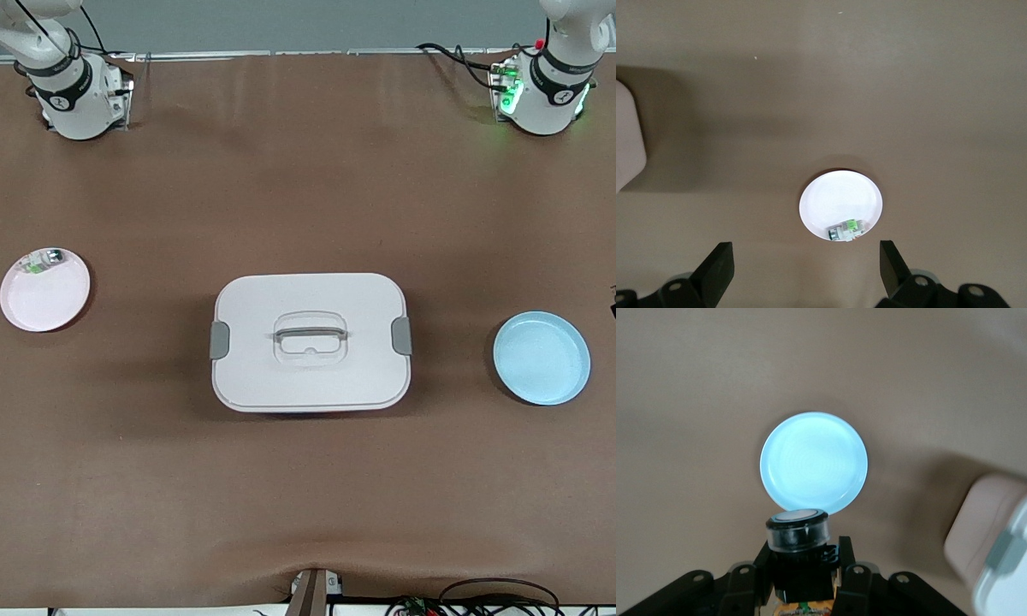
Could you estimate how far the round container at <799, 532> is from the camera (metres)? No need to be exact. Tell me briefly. About 0.13 m from the camera.
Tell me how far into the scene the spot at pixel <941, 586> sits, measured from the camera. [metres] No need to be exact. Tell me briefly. I'd say 0.53 m.
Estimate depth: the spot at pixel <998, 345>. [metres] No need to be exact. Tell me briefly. 0.42 m.
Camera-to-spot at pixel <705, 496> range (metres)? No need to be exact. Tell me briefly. I'd estimate 0.45 m.
